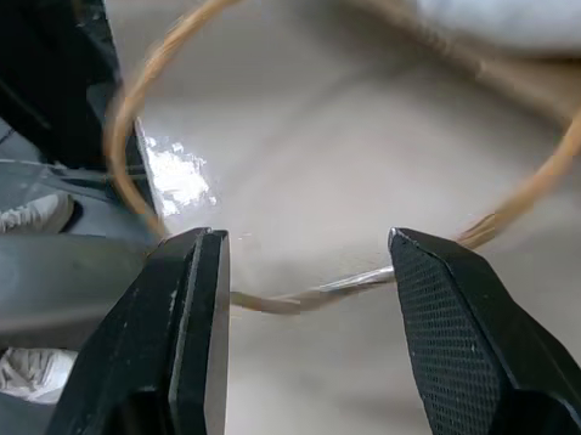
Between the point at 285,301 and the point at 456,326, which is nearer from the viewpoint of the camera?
the point at 456,326

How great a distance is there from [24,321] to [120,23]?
0.707ft

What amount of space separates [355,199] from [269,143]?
0.038 m

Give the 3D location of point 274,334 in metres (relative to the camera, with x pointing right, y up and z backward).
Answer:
(-0.004, -0.031, -0.129)

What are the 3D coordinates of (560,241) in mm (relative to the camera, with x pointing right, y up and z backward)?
(68, -6, -126)

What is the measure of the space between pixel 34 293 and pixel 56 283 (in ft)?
0.052

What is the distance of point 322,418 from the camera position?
0.366ft

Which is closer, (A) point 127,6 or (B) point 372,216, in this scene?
(B) point 372,216

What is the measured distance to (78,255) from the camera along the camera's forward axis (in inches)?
13.74

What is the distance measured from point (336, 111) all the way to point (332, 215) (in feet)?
0.138

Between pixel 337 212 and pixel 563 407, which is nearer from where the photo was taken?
pixel 563 407

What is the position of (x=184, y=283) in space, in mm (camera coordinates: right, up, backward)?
(-16, -10, -72)

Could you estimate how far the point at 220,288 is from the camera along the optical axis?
0.254 feet

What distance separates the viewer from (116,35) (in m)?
0.201

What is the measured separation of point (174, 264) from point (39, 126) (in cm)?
94.7

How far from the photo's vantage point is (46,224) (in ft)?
3.504

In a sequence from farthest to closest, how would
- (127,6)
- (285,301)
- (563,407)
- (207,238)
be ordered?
1. (127,6)
2. (285,301)
3. (207,238)
4. (563,407)

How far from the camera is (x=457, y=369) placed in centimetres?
7.2

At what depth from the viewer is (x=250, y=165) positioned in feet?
0.549

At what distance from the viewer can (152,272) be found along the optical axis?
0.074 metres

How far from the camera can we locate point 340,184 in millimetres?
158

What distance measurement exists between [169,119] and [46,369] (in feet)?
2.901

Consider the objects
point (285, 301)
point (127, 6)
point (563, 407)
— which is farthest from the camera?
point (127, 6)
